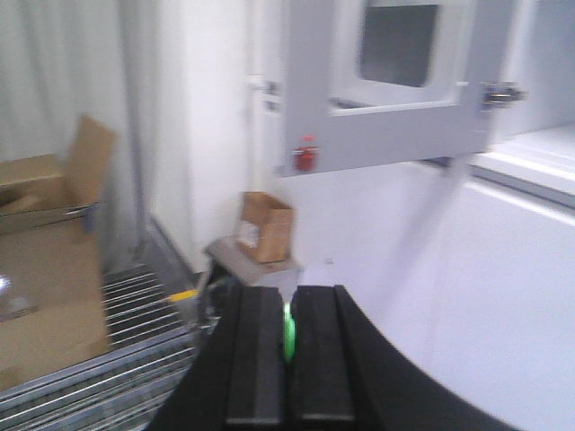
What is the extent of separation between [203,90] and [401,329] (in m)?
1.08

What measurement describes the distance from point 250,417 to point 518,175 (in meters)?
0.81

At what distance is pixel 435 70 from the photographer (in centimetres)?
77.1

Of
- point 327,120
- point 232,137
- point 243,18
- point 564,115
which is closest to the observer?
point 327,120

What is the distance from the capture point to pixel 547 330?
2.502 ft

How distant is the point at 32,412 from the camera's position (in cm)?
117.9

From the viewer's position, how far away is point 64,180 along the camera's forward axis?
4.842ft

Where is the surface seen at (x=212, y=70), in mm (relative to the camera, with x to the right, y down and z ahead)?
(-271, -483, 1630)

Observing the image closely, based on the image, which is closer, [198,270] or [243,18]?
[243,18]

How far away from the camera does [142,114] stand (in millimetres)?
1656

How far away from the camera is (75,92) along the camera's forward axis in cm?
154.4

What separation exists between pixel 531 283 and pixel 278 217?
824 mm

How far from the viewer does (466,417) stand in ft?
0.22

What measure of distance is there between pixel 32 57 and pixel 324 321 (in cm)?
169.3

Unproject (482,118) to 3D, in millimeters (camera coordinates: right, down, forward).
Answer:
(349, -151, 799)

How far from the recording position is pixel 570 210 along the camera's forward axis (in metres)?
0.70

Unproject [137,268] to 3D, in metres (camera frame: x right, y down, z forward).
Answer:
(-0.581, 0.260, 1.736)

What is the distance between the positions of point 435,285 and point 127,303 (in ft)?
3.45

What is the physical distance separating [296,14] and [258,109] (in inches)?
40.21

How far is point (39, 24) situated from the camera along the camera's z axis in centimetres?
145.2

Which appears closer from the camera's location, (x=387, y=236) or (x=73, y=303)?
(x=387, y=236)

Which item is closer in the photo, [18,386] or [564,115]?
[564,115]

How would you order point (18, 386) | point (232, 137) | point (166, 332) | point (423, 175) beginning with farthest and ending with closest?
point (232, 137)
point (166, 332)
point (18, 386)
point (423, 175)
